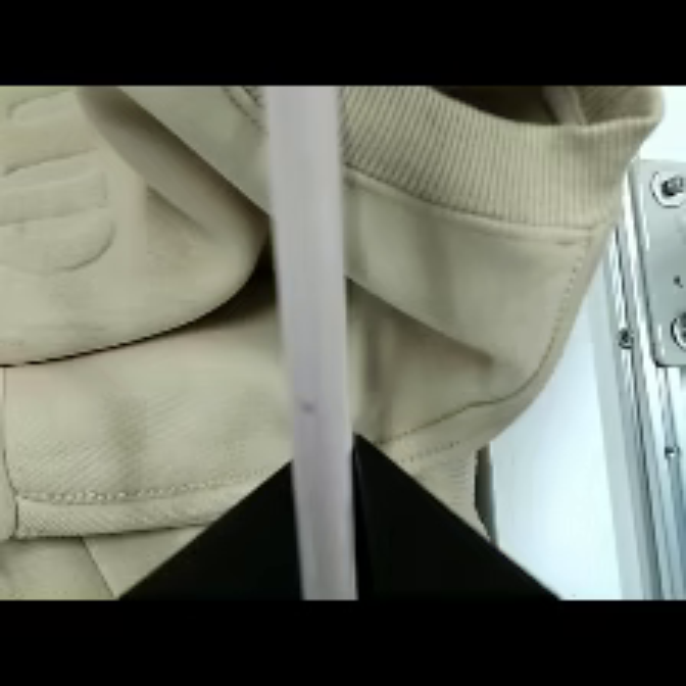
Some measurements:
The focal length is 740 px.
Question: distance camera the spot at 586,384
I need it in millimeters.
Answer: 346

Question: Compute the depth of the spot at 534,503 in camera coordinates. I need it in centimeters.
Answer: 32.8

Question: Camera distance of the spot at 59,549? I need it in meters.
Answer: 0.232

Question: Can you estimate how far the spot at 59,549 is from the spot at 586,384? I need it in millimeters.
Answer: 241

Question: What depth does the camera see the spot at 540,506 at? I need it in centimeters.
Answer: 32.8

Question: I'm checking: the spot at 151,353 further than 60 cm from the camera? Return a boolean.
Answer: false

